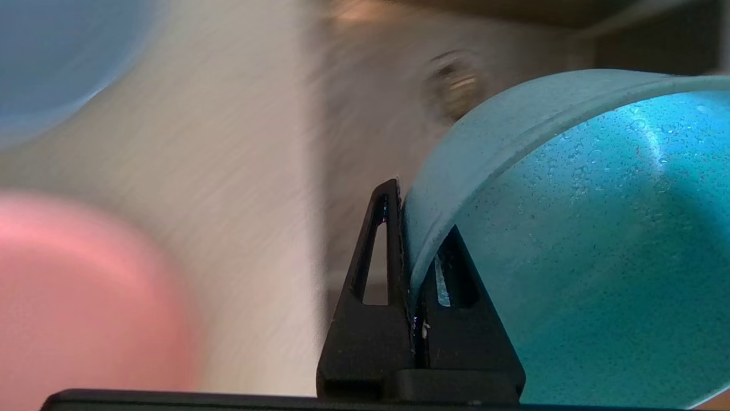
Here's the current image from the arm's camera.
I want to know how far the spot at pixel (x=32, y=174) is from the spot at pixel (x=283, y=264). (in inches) 6.8
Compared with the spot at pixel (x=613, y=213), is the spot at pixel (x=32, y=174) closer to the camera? no
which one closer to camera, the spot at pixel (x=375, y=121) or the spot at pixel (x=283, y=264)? spot at pixel (x=283, y=264)
